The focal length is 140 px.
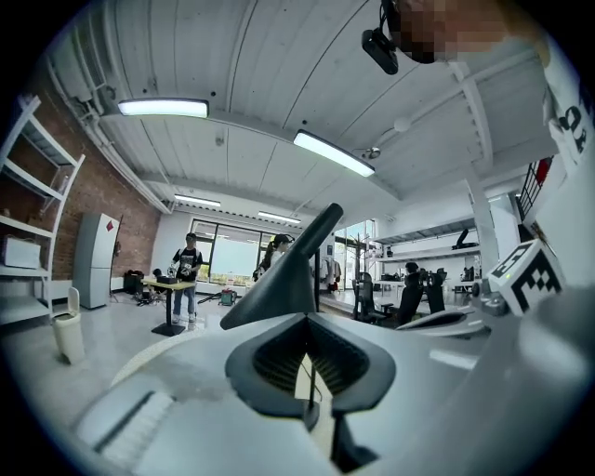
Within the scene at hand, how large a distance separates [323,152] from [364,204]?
210.0cm

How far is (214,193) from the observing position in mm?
2657

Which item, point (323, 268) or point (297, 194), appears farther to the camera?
point (323, 268)

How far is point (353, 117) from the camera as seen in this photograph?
1.192m

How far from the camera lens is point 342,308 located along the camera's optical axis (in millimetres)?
3462

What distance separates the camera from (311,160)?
6.448 feet

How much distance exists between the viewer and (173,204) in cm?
335.7

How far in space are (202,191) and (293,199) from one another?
2.024 m

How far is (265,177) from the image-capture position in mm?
2422

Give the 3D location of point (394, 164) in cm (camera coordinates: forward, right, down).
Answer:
(174.5, 144.3, -117.2)

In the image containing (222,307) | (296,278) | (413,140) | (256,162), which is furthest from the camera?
(222,307)

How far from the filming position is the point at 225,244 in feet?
13.778

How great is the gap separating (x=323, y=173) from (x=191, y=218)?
4.123 m

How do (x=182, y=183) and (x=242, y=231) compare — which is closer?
(x=182, y=183)

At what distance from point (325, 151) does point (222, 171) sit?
195.6cm

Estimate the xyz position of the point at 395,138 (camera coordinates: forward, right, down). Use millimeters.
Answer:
(1316, 1193, -1285)

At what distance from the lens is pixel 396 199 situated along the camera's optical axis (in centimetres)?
232.5

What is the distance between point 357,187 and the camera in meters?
2.486

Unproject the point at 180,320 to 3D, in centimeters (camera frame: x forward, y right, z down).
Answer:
(166.2, -190.7, 127.8)

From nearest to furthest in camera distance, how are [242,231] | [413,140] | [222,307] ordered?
[413,140]
[222,307]
[242,231]

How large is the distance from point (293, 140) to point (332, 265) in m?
4.364

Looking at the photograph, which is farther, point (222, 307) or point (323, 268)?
point (323, 268)

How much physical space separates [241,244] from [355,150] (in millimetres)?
4100
